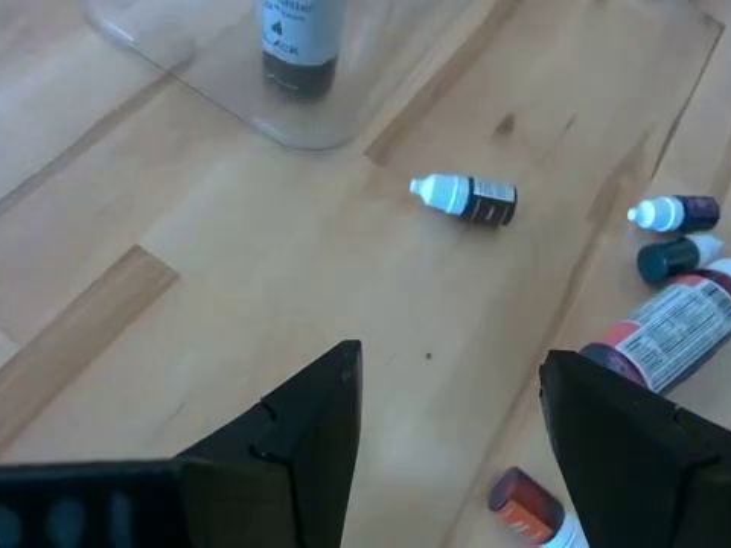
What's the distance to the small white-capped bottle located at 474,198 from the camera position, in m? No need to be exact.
around 0.22 m
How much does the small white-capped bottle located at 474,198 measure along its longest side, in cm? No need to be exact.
around 5 cm
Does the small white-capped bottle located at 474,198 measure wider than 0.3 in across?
yes
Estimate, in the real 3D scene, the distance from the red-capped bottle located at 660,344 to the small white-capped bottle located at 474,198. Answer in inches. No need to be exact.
around 4 in
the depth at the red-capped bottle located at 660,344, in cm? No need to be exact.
around 20 cm
